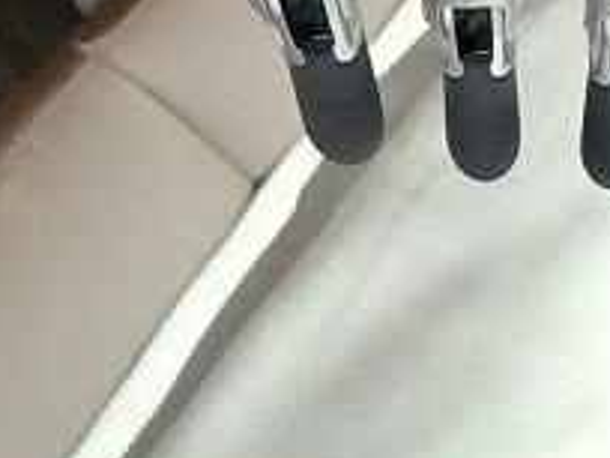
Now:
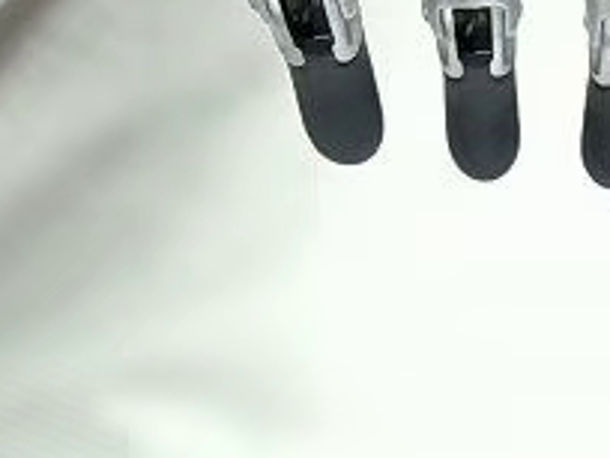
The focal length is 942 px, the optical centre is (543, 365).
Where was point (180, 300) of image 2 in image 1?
[530, 448]
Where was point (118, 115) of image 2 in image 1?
[459, 257]
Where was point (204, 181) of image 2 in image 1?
[546, 324]
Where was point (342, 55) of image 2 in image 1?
on the gripper
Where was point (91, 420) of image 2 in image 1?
out of view
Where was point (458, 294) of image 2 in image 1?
out of view
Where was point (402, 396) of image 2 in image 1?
out of view
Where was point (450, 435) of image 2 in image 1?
out of view
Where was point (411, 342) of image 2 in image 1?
out of view
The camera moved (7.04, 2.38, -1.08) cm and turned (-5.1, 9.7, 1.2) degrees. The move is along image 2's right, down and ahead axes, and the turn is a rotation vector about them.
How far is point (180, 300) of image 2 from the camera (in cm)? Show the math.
In image 1: (530, 448)
Lens distortion: small
With the camera's turn undone = (530, 448) rotated by (5.1, -9.7, -1.2) degrees = (370, 366)
Parallax in x = 370 − 180 = 190 px
Pixels from centre = 370 − 543 = -173 px
Depth = (focal length × move right − pixels from centre × move ahead) / parallax = (942 × 7.04 − (-173) × (-1.08)) / 190 = (6631.68 − 186.84) / 190 = 6444.84 / 190 = 33.9 cm
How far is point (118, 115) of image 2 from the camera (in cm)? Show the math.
In image 1: (459, 257)
Lens distortion: small
With the camera's turn undone = (459, 257) rotated by (5.1, -9.7, -1.2) degrees = (288, 170)
Parallax in x = 288 − 118 = 170 px
Pixels from centre = 288 − 543 = -255 px
Depth = (focal length × move right − pixels from centre × move ahead) / parallax = (942 × 7.04 − (-255) × (-1.08)) / 170 = (6631.68 − 275.4) / 170 = 6356.28 / 170 = 37.4 cm
